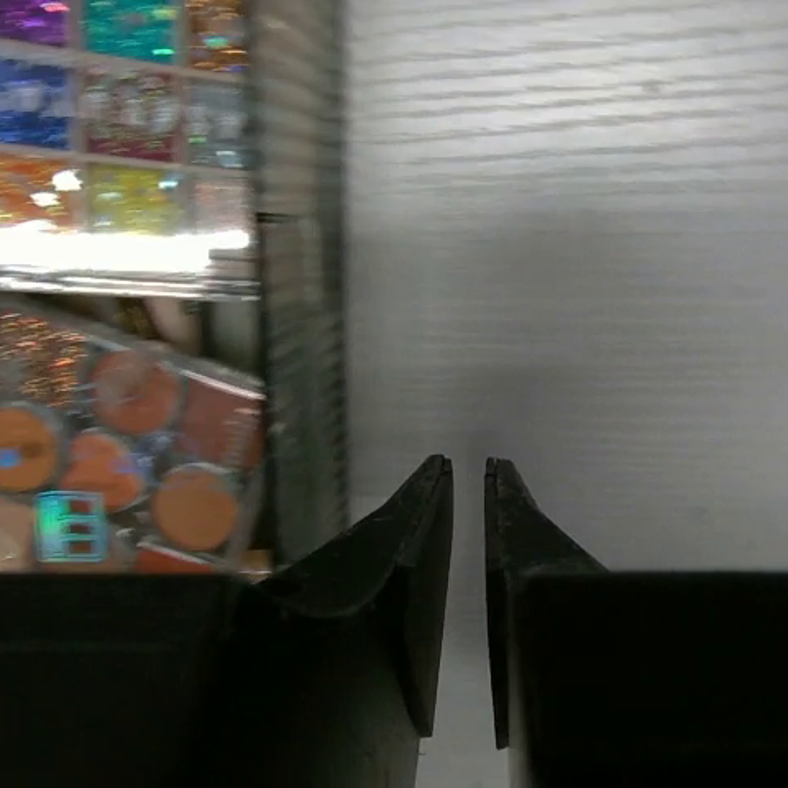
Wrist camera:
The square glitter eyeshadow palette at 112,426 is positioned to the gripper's left.
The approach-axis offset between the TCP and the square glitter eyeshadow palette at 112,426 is 6 mm.
